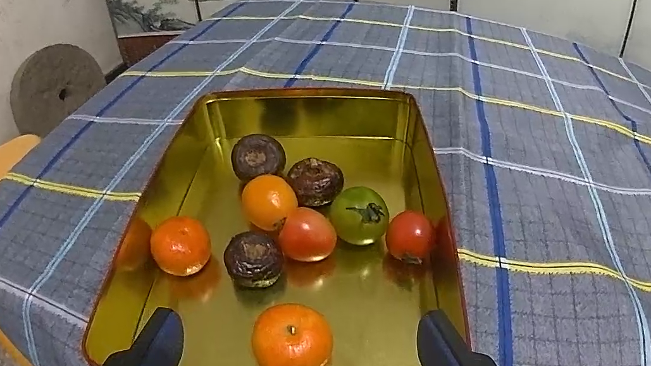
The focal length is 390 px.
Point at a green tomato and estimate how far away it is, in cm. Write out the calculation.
Location: (359, 215)
Edge pixels: (333, 201), (384, 231)
Apparent span = √((384 − 333)² + (231 − 201)²) = 59 px
Physical span ≈ 3.5 cm
Distance from the camera = focal length × physical span / apparent span = 390 × 3.5 / 59 = 23.1 cm
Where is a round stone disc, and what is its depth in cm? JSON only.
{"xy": [54, 90], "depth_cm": 129.0}
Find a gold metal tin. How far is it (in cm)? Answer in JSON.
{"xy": [316, 112], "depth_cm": 31.1}
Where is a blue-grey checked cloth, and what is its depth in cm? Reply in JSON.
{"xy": [582, 188], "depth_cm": 27.0}
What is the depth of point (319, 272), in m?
0.235
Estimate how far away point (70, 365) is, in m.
0.201
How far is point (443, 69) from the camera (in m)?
0.417
